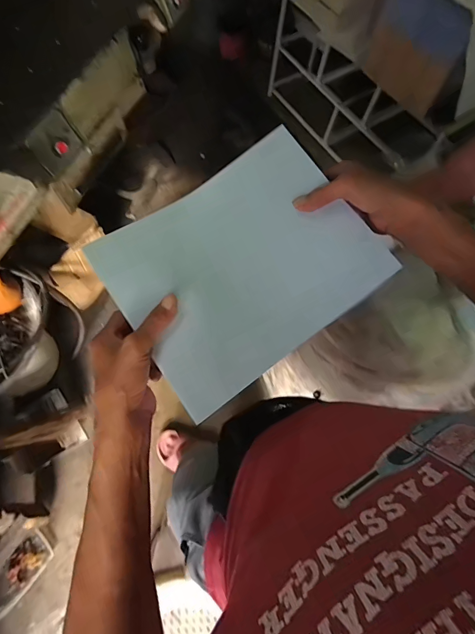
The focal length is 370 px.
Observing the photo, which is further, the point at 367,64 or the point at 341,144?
the point at 341,144

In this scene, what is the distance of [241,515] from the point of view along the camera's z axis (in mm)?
367

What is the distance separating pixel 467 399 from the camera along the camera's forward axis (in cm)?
161.3

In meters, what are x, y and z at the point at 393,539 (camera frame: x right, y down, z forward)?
(0.088, 0.124, 0.225)

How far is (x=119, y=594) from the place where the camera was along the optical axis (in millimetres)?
327

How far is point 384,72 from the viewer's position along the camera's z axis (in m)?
1.339

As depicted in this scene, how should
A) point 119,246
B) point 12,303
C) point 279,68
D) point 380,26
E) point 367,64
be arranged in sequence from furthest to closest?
1. point 279,68
2. point 367,64
3. point 380,26
4. point 12,303
5. point 119,246

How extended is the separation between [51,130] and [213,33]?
195.2cm

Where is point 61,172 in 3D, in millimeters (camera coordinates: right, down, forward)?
(-432, -356, 861)

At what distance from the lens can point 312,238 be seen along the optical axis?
0.399 m

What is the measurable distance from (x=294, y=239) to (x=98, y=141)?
80.2 cm

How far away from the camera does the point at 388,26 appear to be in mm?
1209

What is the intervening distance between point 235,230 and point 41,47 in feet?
5.297

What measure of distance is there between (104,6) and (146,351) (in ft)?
5.307

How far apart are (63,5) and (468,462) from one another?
186.0 cm

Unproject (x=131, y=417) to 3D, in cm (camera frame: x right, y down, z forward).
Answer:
(-9.7, 8.9, 34.5)

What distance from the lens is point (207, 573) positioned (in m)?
0.538

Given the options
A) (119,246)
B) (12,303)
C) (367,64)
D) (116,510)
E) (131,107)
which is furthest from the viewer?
(131,107)

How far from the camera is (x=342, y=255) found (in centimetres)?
38.9

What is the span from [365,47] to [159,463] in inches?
68.93

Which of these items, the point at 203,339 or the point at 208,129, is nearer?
the point at 203,339

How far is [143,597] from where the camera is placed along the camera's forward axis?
0.346 metres

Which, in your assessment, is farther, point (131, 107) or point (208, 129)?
point (208, 129)
